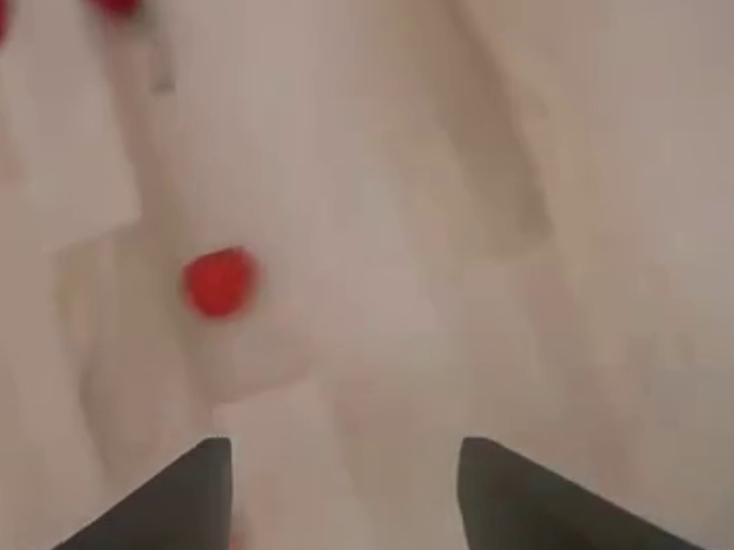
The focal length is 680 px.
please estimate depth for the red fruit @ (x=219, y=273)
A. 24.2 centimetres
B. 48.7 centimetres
A
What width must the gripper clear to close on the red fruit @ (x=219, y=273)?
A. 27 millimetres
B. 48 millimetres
A
